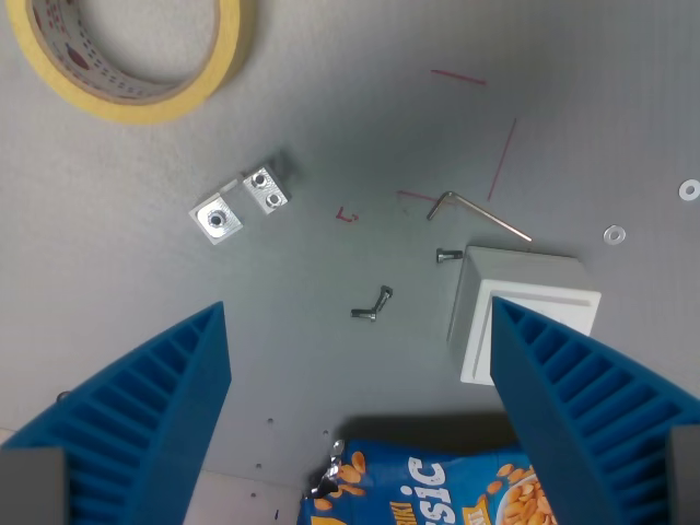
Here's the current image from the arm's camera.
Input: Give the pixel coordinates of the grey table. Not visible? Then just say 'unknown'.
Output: (361, 153)
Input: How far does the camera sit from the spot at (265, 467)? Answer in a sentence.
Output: The spot at (265, 467) lies at roughly 0.507 metres from the camera.
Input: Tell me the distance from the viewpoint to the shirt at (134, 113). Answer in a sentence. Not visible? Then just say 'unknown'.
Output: unknown
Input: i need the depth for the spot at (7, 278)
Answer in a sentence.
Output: The distance from the camera to the spot at (7, 278) comes out to 0.435 metres.
